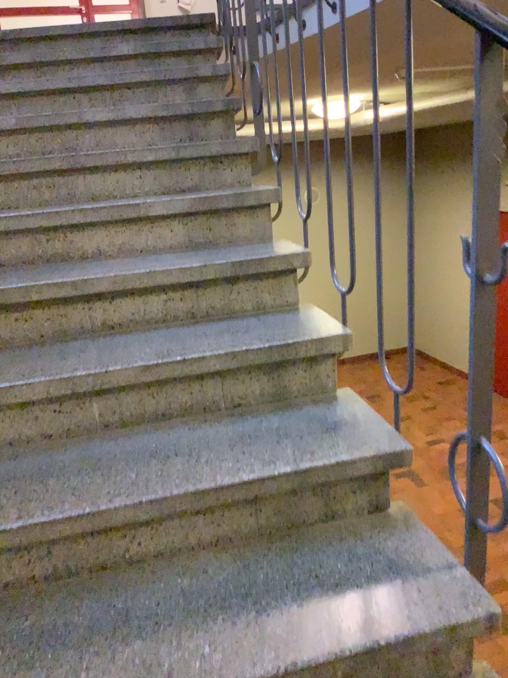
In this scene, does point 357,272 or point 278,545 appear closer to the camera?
point 278,545

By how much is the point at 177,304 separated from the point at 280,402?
426mm

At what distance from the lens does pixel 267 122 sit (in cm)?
195

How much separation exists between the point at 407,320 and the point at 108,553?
791 mm

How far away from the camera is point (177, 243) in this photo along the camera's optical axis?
6.13 feet

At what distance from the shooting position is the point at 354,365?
1521 mm

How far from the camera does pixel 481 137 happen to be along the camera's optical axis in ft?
2.76

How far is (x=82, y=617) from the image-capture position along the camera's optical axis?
1021 millimetres

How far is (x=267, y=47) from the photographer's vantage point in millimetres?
1876

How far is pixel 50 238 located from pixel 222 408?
86cm

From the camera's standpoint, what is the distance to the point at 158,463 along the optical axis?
118 centimetres

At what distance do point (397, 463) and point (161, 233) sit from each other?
1.10 m

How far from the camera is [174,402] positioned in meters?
1.38

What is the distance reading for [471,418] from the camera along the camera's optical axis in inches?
38.8

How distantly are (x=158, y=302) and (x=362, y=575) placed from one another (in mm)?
901

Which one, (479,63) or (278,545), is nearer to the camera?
(479,63)

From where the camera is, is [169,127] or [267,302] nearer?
[267,302]

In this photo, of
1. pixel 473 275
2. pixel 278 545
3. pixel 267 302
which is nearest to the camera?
pixel 473 275

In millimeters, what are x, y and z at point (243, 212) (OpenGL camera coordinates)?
(-31, 396, -1873)

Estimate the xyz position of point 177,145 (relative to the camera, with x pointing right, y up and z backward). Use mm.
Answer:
(-287, 706, -2150)

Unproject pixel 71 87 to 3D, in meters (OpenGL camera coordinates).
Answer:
(-0.81, 1.09, -2.51)

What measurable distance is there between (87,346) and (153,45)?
6.12 feet

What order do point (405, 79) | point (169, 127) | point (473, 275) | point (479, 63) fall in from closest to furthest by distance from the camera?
point (479, 63)
point (473, 275)
point (405, 79)
point (169, 127)
